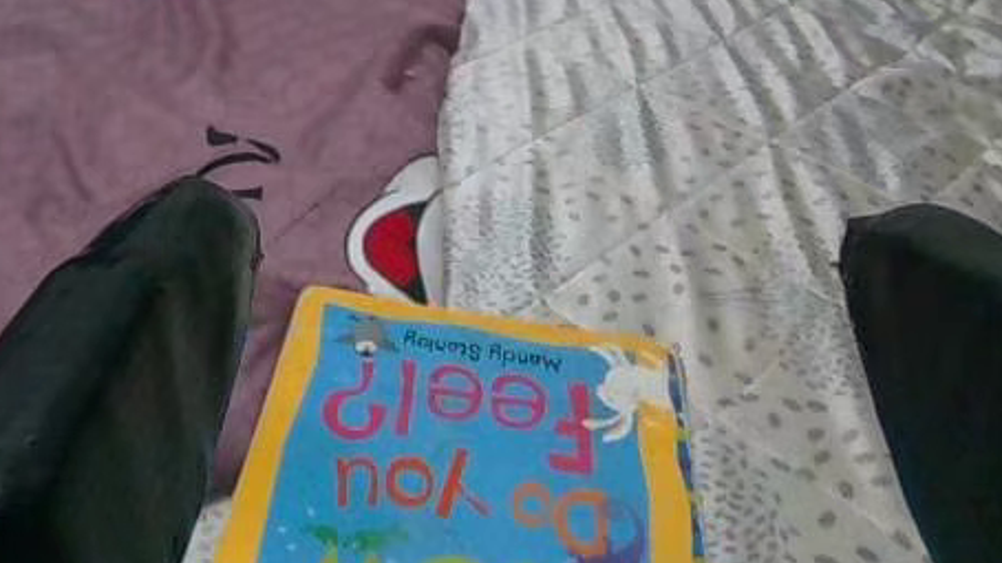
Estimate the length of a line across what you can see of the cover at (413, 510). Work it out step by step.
Real size ≈ 16.6 cm
Opposite edges: (232, 510), (689, 510)
Apparent size = 689 - 232 = 457 px
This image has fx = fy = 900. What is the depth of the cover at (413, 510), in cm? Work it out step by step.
Depth = focal length * real size / apparent size = 900 * 16.6 / 457 = 32.7 cm
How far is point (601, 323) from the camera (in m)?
0.421
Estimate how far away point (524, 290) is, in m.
0.437
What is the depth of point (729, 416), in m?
0.380
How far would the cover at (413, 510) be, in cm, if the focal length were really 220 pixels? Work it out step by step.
Depth = focal length * real size / apparent size = 220 * 16.6 / 457 = 8.0 cm
